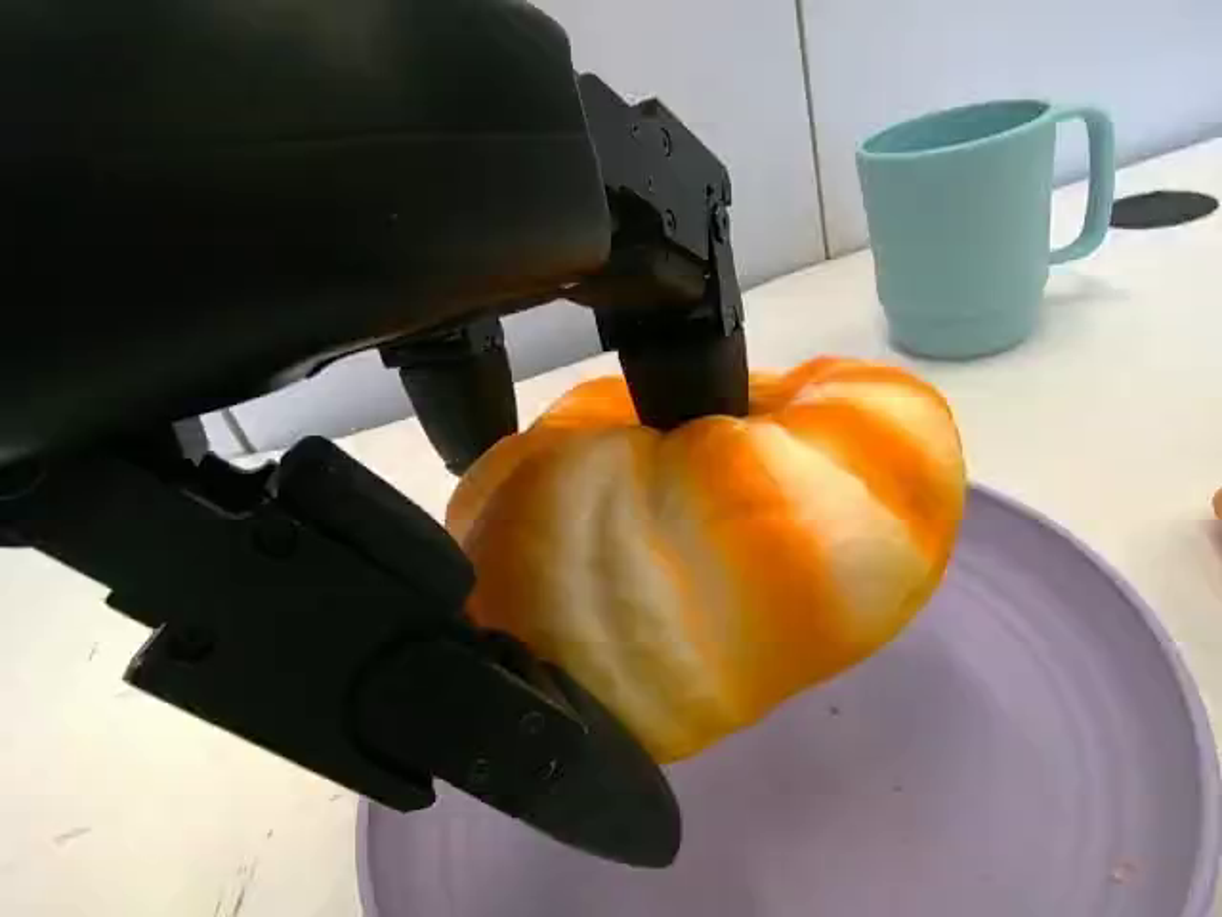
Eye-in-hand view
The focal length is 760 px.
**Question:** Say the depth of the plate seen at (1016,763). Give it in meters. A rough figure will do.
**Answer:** roughly 0.18 m

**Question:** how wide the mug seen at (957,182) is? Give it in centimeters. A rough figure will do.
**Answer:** roughly 11 cm

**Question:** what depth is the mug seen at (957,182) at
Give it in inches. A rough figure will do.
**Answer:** roughly 12 in

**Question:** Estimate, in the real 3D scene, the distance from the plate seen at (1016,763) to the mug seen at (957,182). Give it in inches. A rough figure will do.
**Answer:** roughly 9 in

